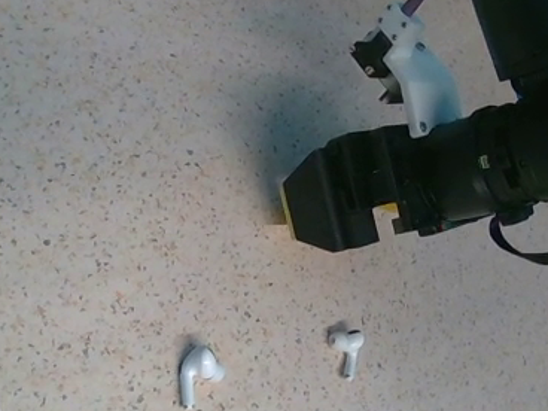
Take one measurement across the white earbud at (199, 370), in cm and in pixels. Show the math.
True size: about 2.4 cm
Endpoints: (181, 389), (214, 356)
Size in the image = sqrt((214 - 181)^2 + (389 - 356)^2) = 47 px
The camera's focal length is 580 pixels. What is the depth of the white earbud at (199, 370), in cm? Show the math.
Distance from the camera = focal length * true size / size in the image = 580 * 2.4 / 47 = 29.6 cm
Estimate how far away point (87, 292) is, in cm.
28.9
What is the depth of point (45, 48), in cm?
32.2
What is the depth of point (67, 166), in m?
0.305
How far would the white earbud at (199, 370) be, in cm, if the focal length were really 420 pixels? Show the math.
Distance from the camera = focal length * true size / size in the image = 420 * 2.4 / 47 = 21.4 cm
